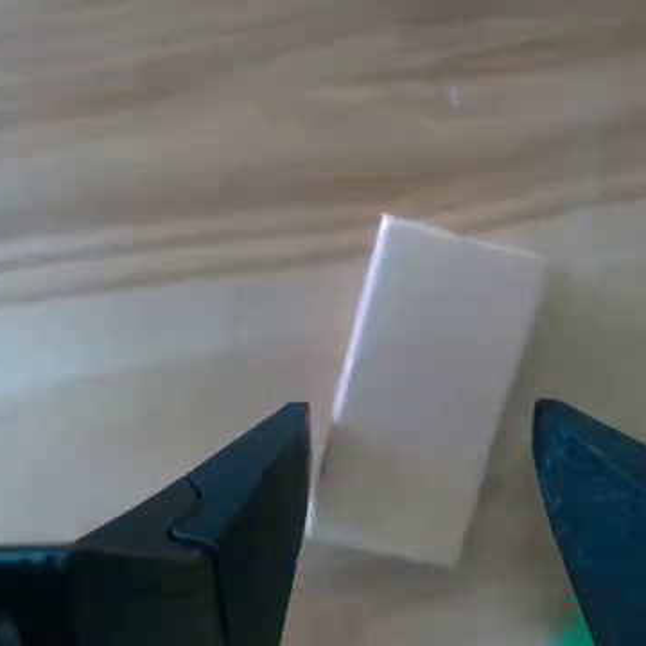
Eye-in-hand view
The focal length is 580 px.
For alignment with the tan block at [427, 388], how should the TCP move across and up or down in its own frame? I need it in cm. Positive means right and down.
[-0.1, -0.6]
